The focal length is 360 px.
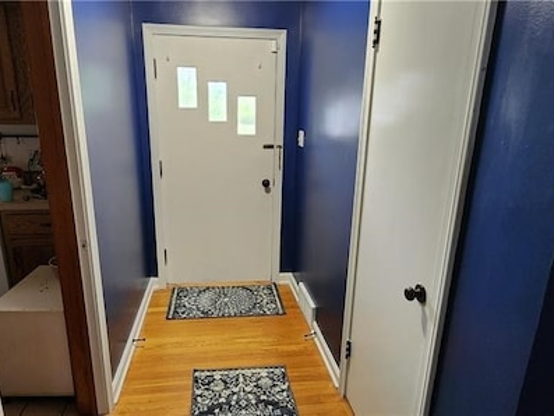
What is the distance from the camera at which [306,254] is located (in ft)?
8.83

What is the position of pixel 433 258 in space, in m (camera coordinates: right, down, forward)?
(0.47, 0.16, 1.14)

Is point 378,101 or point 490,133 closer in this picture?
point 490,133

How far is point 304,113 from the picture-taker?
2.62 m

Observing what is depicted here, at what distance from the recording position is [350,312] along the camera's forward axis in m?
1.81

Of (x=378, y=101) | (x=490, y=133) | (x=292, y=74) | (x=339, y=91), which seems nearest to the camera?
(x=490, y=133)

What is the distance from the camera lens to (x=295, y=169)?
2.91m

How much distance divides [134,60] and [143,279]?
158 centimetres

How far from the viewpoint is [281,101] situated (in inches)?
108

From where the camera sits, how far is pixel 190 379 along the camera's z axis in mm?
1983

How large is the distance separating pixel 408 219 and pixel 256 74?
1818mm

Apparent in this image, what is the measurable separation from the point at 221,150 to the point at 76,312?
1.59 metres

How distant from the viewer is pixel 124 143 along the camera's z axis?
2144 mm

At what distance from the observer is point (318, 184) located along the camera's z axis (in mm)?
2340

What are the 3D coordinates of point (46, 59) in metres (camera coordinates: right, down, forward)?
(-0.84, -0.54, 1.27)

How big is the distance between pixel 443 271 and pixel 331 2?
65.6 inches

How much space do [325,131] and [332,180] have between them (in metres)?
0.32

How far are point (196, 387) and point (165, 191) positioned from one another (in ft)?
4.73

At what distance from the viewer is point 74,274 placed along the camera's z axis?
1487 mm

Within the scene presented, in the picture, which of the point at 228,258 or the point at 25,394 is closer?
the point at 25,394

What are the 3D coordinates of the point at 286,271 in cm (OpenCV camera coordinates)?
(8, 55, 315)

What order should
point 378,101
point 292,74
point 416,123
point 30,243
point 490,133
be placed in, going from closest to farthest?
point 490,133 < point 416,123 < point 378,101 < point 30,243 < point 292,74
